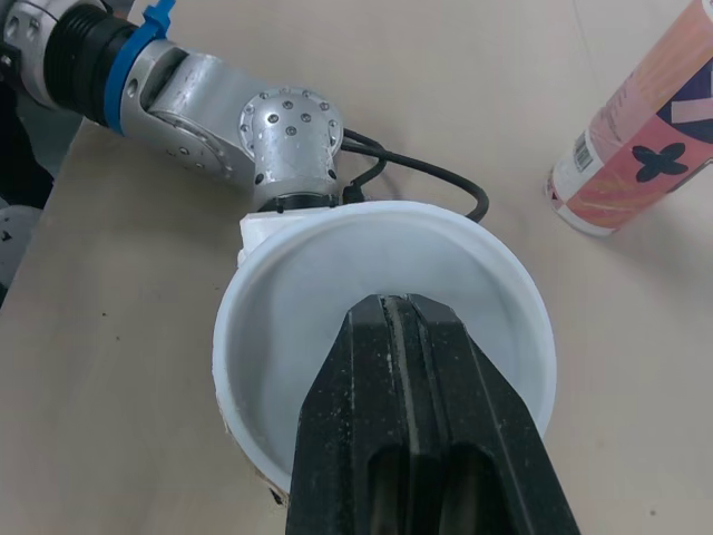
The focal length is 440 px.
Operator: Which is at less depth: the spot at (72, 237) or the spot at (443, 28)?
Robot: spot at (72, 237)
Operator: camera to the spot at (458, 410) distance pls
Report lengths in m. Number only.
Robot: 0.060
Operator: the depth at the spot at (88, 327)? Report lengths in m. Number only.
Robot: 0.221
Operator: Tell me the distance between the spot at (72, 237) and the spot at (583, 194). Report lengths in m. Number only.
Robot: 0.305
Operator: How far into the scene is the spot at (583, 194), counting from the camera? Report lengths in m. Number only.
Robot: 0.273
